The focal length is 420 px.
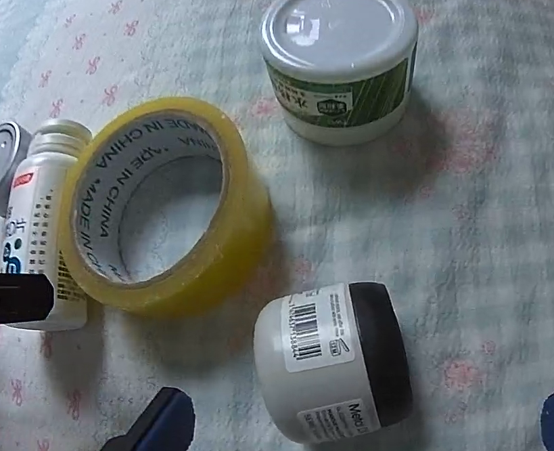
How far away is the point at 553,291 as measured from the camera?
148 mm

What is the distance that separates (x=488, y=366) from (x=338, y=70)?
132 mm

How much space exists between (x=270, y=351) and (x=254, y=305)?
0.053 metres

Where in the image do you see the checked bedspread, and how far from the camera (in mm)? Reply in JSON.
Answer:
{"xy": [534, 219], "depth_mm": 161}

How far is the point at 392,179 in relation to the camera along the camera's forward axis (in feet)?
0.597

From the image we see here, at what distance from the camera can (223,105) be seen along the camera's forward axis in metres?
0.217

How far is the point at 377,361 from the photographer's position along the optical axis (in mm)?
115

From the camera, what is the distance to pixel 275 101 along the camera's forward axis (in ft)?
0.694

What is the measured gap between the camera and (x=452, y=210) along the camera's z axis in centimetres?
17.0

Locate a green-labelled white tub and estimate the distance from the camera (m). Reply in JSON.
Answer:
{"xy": [341, 59], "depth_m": 0.153}

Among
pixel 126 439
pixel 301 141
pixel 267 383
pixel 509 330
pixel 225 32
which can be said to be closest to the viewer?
pixel 126 439

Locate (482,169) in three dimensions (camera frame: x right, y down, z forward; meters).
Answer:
(0.093, -0.028, 0.173)

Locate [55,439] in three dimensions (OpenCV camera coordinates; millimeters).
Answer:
(-125, 105, 177)

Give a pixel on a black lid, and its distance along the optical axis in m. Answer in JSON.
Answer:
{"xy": [384, 354], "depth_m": 0.116}

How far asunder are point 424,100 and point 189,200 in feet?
0.411

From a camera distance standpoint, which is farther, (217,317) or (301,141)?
(301,141)

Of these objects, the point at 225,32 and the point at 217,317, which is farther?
the point at 225,32

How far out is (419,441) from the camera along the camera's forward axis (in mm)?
141

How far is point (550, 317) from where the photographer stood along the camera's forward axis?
0.475 ft

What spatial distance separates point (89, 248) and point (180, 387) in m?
0.074
